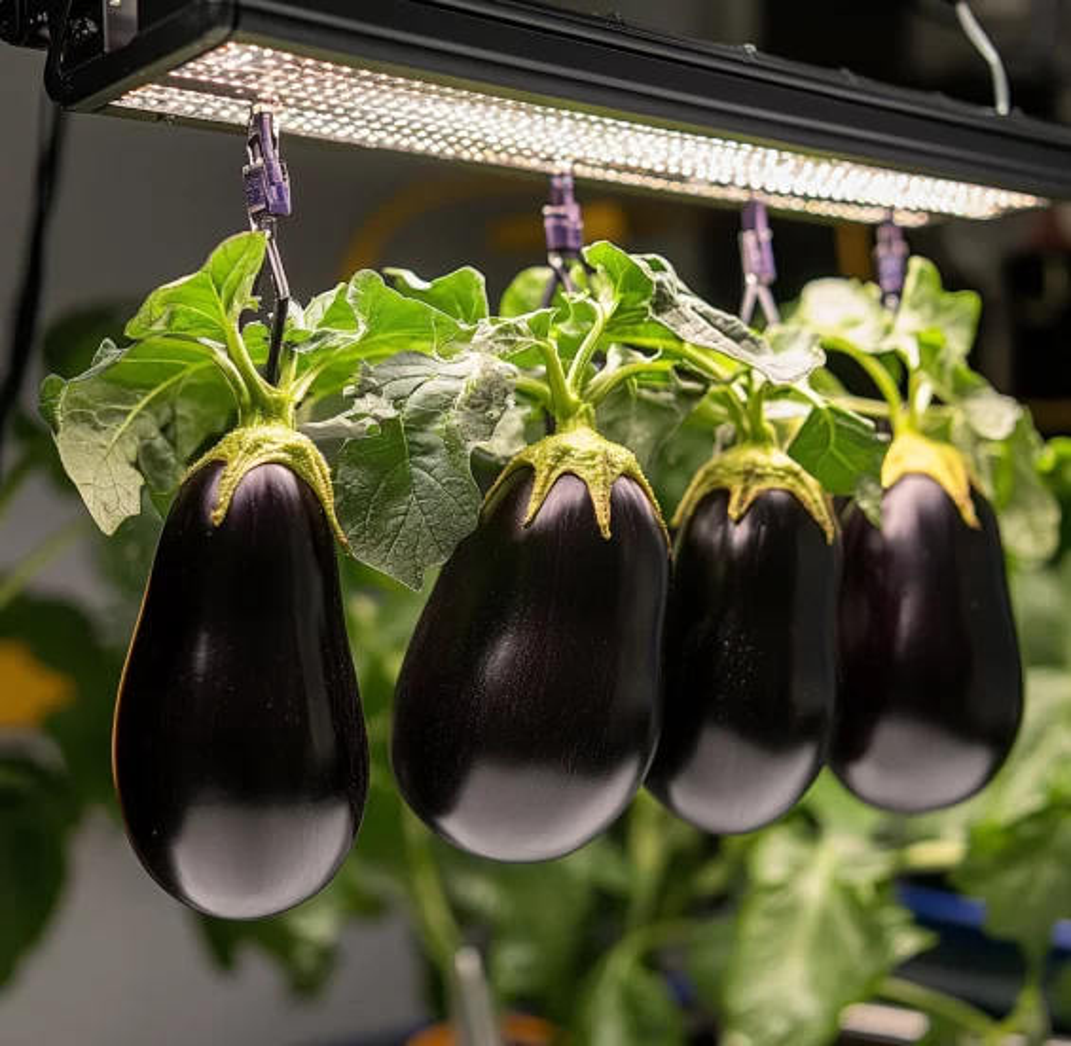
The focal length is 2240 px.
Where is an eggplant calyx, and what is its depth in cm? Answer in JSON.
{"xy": [580, 465], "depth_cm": 90.6}
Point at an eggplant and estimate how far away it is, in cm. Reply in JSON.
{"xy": [243, 702], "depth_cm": 83.8}
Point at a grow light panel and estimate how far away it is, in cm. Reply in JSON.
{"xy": [546, 141], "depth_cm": 98.8}
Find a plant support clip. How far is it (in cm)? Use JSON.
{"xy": [268, 215], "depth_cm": 87.9}
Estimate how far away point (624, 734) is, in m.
0.90
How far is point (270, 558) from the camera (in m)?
0.85
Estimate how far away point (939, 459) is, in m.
1.07
